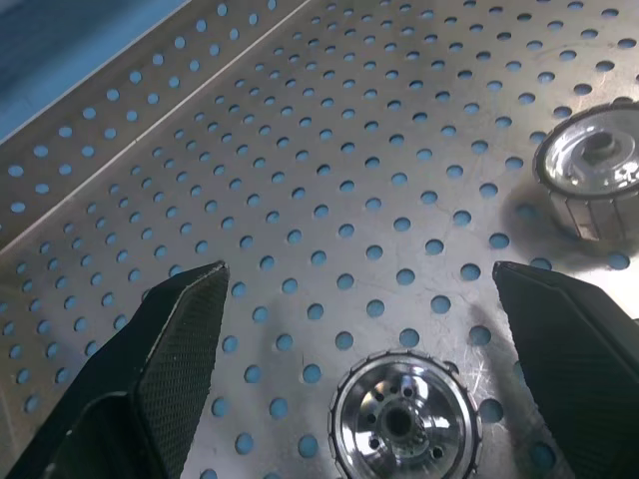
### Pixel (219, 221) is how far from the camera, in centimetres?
19 centimetres

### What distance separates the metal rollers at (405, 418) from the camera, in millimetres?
122 millimetres

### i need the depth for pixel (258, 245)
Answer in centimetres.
17 centimetres

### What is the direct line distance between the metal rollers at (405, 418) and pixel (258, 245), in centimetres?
9 centimetres

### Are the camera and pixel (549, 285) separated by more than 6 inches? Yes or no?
No

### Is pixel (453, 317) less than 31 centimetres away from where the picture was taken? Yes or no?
Yes

